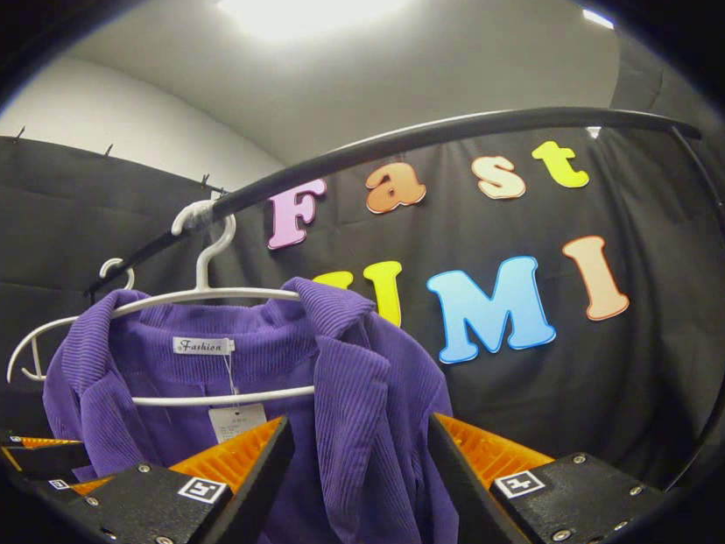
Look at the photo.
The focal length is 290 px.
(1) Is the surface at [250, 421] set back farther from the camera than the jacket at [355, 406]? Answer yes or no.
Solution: Yes
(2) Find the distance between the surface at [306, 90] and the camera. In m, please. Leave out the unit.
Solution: 1.752
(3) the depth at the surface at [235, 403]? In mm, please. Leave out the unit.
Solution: 188
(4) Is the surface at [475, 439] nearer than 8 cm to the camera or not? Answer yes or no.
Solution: No
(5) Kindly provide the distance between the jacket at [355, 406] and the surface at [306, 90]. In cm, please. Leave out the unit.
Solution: 238.5
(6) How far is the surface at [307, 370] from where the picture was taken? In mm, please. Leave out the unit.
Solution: 226
